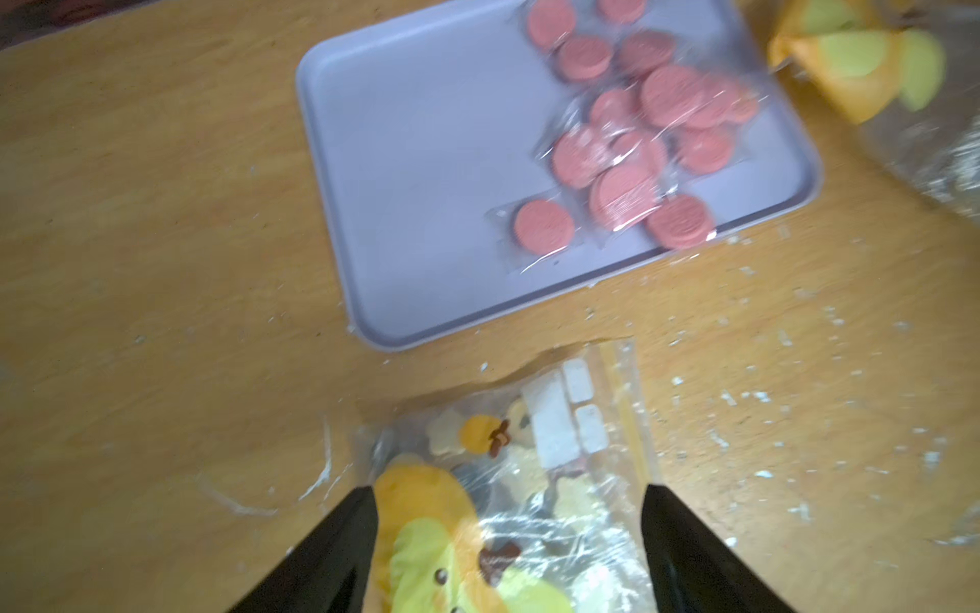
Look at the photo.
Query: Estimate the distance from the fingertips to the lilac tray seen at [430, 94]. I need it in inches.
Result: 12.1
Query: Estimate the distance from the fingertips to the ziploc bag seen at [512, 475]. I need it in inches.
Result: 4.6
